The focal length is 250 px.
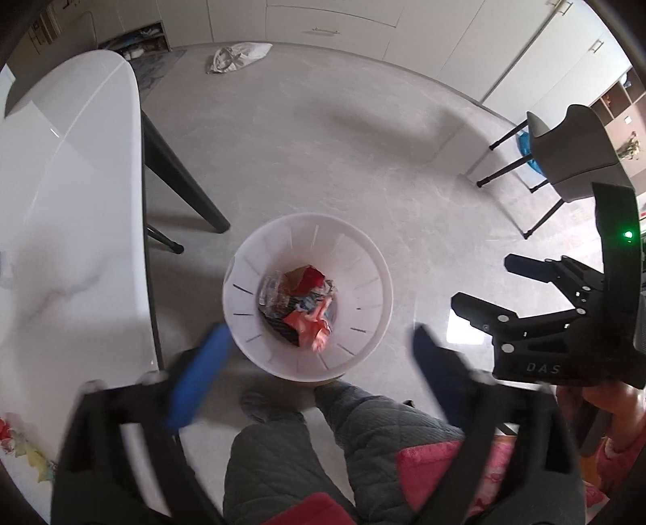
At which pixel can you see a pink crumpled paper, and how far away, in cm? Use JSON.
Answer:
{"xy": [313, 323], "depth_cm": 53.5}

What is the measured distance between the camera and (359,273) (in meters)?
0.456

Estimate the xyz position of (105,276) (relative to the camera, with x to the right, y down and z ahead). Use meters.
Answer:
(-0.138, 0.009, 0.117)

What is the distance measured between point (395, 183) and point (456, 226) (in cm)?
35.1

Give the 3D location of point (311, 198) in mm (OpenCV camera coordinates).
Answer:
(-31, -255, 968)

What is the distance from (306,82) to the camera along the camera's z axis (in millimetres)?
1118

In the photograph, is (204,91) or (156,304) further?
(204,91)

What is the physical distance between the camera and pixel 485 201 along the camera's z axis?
3.596ft

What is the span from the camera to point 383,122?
1107 mm

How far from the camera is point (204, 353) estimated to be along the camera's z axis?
88 millimetres

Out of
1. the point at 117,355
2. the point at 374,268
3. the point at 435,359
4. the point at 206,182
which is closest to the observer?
the point at 435,359

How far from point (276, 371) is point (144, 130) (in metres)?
0.462

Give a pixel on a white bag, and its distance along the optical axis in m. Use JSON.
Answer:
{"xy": [238, 57], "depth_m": 1.043}

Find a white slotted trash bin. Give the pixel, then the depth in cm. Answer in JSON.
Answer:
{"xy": [363, 267], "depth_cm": 43.2}

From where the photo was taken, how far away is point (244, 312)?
0.424 metres

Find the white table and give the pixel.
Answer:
(61, 202)

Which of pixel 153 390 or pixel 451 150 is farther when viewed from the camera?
pixel 451 150

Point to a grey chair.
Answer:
(573,162)

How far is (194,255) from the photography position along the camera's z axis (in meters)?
0.871

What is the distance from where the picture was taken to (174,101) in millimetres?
1012

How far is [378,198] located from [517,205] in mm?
977

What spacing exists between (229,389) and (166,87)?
1.697m
